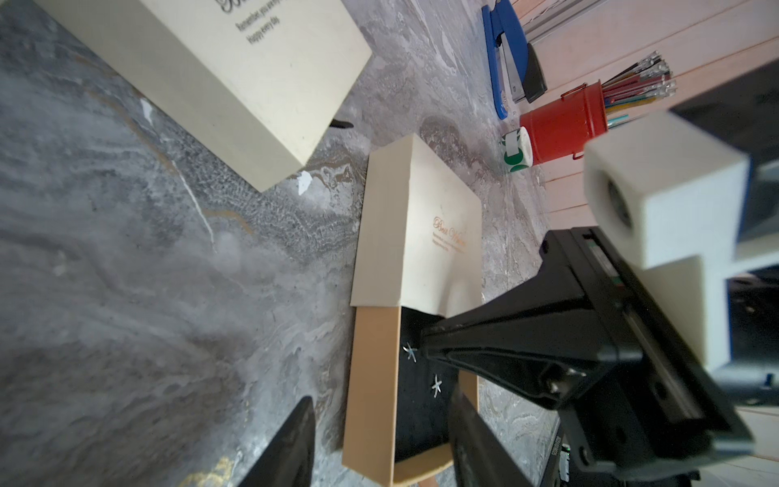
Question: Operator here: in the gripper camera, should I jog up or down to aim at the jewelry box located at 416,236?
(A) down
(B) up
Answer: B

Question: Given the gripper's current pointing direction, how far ahead of the fingertips is the jewelry box located at 416,236? Roughly is fine.
Answer: 7 cm

Question: In which lateral direction, left or right, does the jewelry box located at 416,236 sit relative to the gripper?
(A) left
(B) right
Answer: B

